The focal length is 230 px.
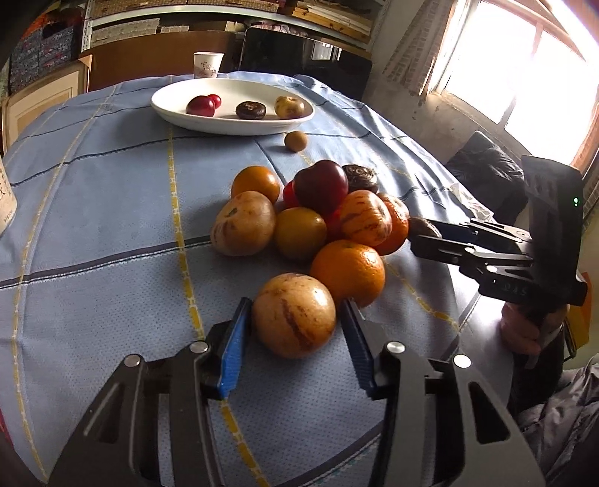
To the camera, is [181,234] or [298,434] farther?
[181,234]

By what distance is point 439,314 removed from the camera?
0.154 metres

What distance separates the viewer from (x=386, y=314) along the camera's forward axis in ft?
0.494

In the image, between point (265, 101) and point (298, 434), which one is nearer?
point (298, 434)

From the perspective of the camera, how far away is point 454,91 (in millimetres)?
1074

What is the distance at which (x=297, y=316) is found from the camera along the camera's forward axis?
97 millimetres

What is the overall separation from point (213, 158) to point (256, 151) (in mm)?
54

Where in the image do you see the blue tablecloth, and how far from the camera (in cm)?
[112, 232], 13.5 cm

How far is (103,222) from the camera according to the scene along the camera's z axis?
137mm

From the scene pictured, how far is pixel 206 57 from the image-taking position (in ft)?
1.167

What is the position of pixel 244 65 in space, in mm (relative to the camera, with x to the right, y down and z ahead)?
(-306, -998, 987)

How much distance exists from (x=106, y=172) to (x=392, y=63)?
1.817 meters

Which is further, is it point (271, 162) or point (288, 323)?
point (271, 162)

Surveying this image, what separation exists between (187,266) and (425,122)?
5.537ft

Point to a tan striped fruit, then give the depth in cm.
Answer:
(294, 315), 9.7 cm

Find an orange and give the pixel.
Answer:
(349, 272)

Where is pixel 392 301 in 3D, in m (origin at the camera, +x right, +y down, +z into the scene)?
(0.071, 0.044, 0.161)

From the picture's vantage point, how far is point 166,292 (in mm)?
124

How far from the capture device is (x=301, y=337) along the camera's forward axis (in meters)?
0.096

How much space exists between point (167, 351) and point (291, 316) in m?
0.074
